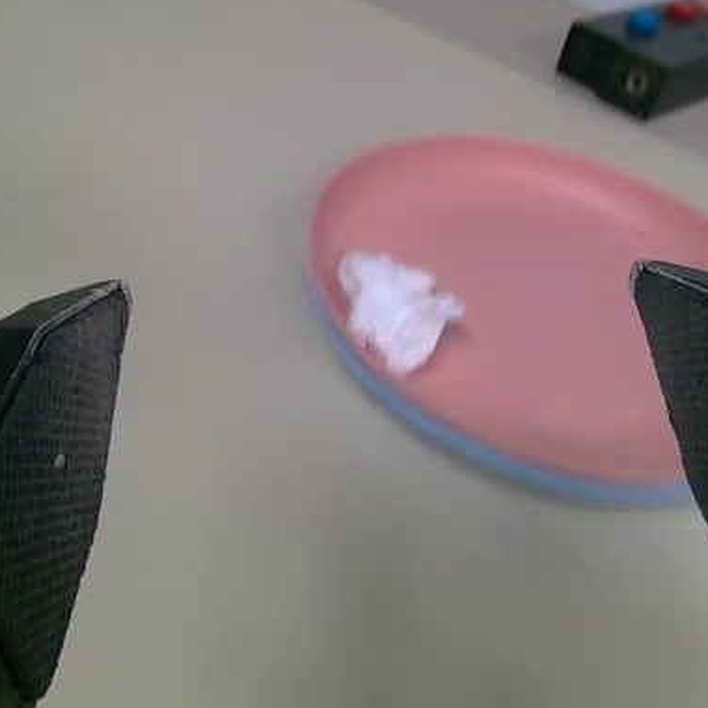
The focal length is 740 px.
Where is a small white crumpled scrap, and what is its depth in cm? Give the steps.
Position in the image: (392, 312)
Edges: (341, 261), (436, 345)
Span in the image = √((436 − 341)² + (345 − 261)²) = 127 px
Physical span ≈ 5.2 cm
Depth = focal length × physical span ÷ span in the image = 740 × 5.2 ÷ 127 = 30.3 cm
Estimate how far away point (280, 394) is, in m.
0.263
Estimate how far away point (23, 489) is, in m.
0.067
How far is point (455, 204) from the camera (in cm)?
35.8
